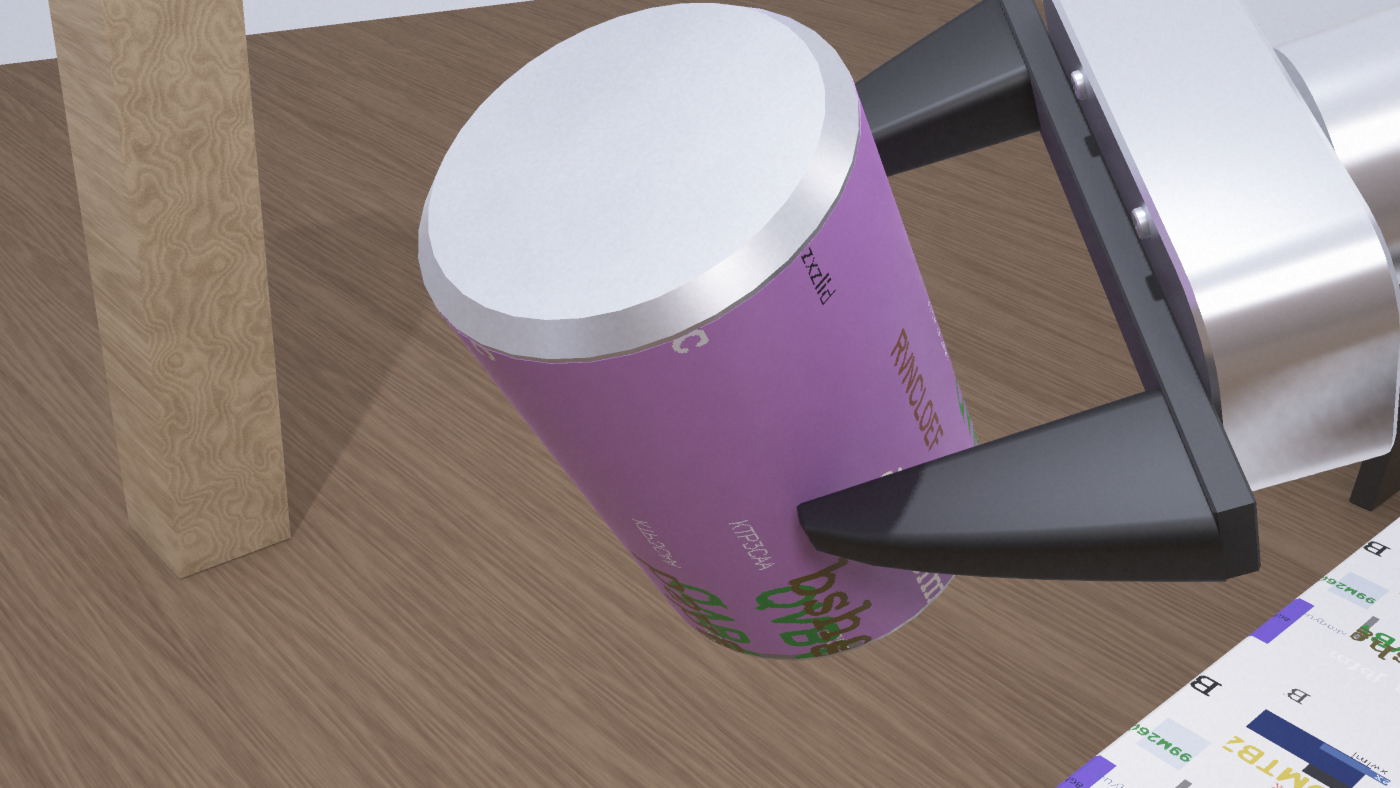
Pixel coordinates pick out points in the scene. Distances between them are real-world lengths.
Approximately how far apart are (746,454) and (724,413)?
0.011 m

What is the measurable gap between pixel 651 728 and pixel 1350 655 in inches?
42.46

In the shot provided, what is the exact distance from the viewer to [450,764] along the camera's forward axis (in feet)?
5.237

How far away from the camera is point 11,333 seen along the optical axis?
97.63 inches

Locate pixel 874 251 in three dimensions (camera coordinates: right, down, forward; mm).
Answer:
(27, -22, 210)

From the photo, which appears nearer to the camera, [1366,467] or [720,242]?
[720,242]

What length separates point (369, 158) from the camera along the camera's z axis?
11.286 feet

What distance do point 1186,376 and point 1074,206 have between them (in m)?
0.055

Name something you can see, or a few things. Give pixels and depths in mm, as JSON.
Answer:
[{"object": "can", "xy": [702, 309], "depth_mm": 191}]

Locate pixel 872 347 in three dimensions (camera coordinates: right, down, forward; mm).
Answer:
(27, -7, 217)

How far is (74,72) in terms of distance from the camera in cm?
162.8

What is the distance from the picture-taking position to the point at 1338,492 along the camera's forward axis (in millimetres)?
2283

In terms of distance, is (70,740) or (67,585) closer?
(70,740)

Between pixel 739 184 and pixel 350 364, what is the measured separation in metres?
2.346

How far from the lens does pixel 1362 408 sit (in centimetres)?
20.8

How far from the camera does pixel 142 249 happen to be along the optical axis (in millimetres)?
1650

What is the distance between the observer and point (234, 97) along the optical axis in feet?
5.428

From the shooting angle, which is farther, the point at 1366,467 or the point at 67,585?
the point at 1366,467
